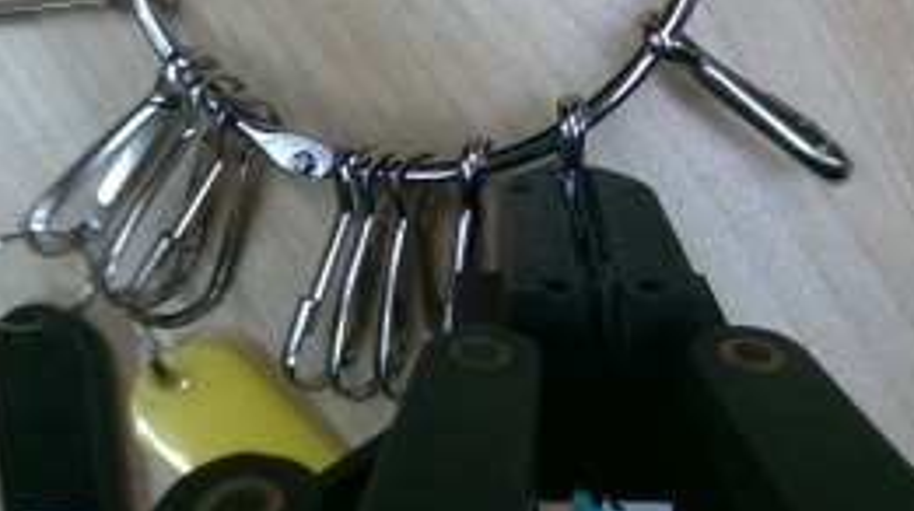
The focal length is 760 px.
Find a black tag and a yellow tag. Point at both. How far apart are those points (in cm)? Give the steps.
Black tag: pixel (50, 435), depth ≈ 11.8 cm
Yellow tag: pixel (222, 400), depth ≈ 11.9 cm
Gap in the image plane ≈ 2.7 cm
Depth gap = 11.9 - 11.8 = 0.1 cm
Total distance = √(gap in the image plane² + depth gap²) = √(2.7² + 0.1²) = 2.7 cm
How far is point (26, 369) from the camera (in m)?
0.118
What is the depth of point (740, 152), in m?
0.118
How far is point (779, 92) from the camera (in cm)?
11.6
